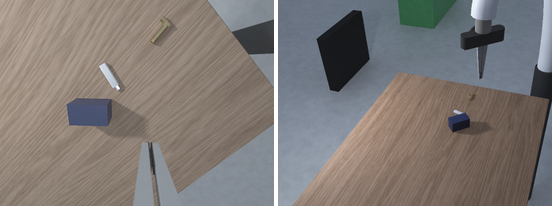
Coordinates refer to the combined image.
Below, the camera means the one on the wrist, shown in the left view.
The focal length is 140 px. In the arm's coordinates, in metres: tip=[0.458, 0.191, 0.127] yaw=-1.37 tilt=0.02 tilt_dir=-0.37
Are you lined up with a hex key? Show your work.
Hex key: pixel (161, 29)
Spot straight below the gripper: (142, 94)
Error right in the image ≈ 0.022 m
Error up in the image ≈ 0.103 m
Image right, in the arm's axes = (cos(yaw), sin(yaw)) = (cos(-1.37), sin(-1.37)) = (0.199, -0.980)
Image up, in the arm's axes = (-sin(yaw), cos(yaw)) = (0.980, 0.199)
Move = error right * image right + error up * image up = 0.022 * (0.199, -0.980) + 0.103 * (0.980, 0.199) = (0.105, -0.001) m
Target = tip + move = (0.458, 0.191) + (0.105, -0.001) = (0.563, 0.190) m
Distance to move = sqrt(0.105^2 + (-0.001)^2) = 0.105 m
Lined up (within 0.02 m)? 0.105 >= 0.02, so no
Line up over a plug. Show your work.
Plug: pixel (109, 76)
Spot straight below the gripper: (142, 94)
Error right in the image ≈ -0.057 m
Error up in the image ≈ 0.030 m
Image right, in the arm's axes = (cos(yaw), sin(yaw)) = (cos(-1.37), sin(-1.37)) = (0.199, -0.980)
Image up, in the arm's axes = (-sin(yaw), cos(yaw)) = (0.980, 0.199)
Move = error right * image right + error up * image up = -0.057 * (0.199, -0.980) + 0.030 * (0.980, 0.199) = (0.018, 0.062) m
Target = tip + move = (0.458, 0.191) + (0.018, 0.062) = (0.476, 0.253) m
Distance to move = sqrt(0.018^2 + 0.062^2) = 0.065 m
Already lined up (within 0.02 m)? 0.065 >= 0.02, so no
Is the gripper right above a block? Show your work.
Block: pixel (90, 112)
Spot straight below the gripper: (142, 94)
Error right in the image ≈ -0.082 m
Error up in the image ≈ -0.023 m
Image right, in the arm's axes = (cos(yaw), sin(yaw)) = (cos(-1.37), sin(-1.37)) = (0.199, -0.980)
Image up, in the arm's axes = (-sin(yaw), cos(yaw)) = (0.980, 0.199)
Move = error right * image right + error up * image up = -0.082 * (0.199, -0.980) + (-0.023) * (0.980, 0.199) = (-0.039, 0.076) m
Target = tip + move = (0.458, 0.191) + (-0.039, 0.076) = (0.419, 0.267) m
Distance to move = sqrt((-0.039)^2 + 0.076^2) = 0.085 m
Lined up (within 0.02 m)? 0.085 >= 0.02, so no
